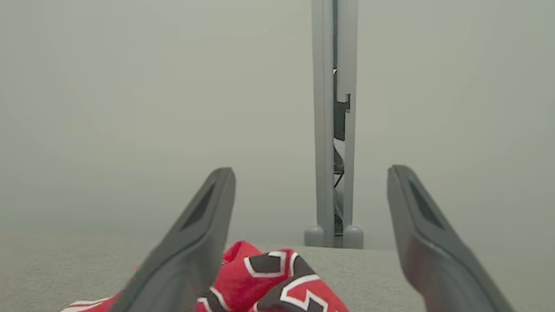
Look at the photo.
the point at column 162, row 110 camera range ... 0.680 m.
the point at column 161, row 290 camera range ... 0.071 m.
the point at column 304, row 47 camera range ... 0.613 m.
